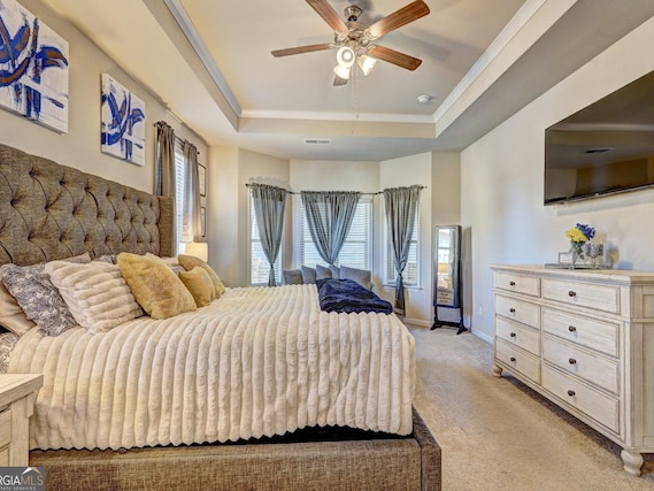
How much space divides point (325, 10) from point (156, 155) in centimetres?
213

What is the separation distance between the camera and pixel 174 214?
10.7 feet

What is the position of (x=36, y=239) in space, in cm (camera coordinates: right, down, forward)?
(-151, -3, 182)

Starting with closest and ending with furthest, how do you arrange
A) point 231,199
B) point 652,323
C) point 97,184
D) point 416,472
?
point 416,472 < point 652,323 < point 97,184 < point 231,199

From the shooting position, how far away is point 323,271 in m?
5.31

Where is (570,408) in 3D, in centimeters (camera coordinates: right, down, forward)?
(161, 108, 218)

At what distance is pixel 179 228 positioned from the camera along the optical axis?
12.8ft

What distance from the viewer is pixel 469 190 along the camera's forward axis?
4.85m

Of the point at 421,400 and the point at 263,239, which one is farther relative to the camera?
the point at 263,239

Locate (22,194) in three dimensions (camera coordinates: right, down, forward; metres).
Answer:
(-1.51, -0.25, 1.74)

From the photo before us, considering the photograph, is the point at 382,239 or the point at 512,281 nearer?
the point at 512,281

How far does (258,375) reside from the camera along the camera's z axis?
1453 mm

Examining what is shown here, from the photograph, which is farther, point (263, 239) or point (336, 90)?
point (263, 239)

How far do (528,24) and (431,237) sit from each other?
313 centimetres

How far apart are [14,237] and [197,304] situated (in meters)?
0.93

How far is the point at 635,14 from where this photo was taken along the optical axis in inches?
81.6

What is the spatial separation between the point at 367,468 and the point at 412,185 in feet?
14.7

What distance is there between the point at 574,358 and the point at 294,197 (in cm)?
444

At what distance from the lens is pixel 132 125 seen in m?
2.92

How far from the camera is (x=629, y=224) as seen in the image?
90.8 inches

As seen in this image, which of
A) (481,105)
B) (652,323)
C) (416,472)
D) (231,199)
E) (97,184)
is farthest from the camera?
(231,199)

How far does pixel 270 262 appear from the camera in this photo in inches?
207

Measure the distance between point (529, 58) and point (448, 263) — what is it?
9.37 feet
